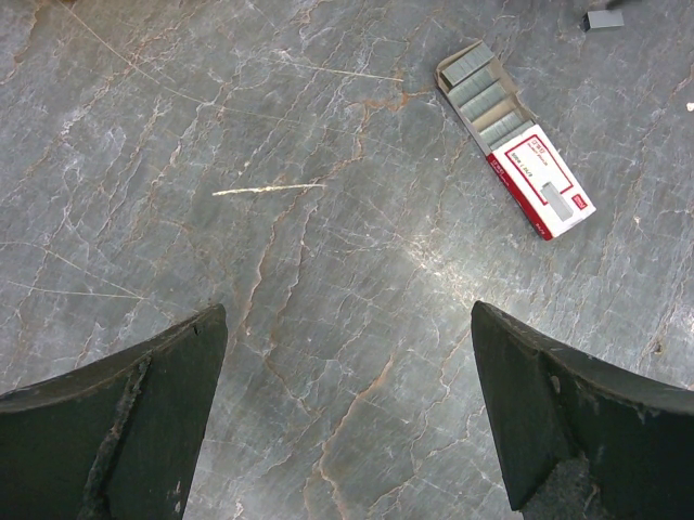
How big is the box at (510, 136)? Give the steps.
True size: about 13.6 cm
Edge pixels: (456, 54), (570, 228)
Apparent size = sqrt((570 - 456)^2 + (228 - 54)^2) = 208 px
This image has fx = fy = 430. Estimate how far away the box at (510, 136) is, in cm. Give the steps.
Depth = focal length * true size / apparent size = 430 * 13.6 / 208 = 28.1 cm
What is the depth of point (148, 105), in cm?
26.1
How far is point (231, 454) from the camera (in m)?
0.25
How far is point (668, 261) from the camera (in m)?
0.29
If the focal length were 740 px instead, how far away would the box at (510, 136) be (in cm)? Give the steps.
Depth = focal length * true size / apparent size = 740 * 13.6 / 208 = 48.4 cm
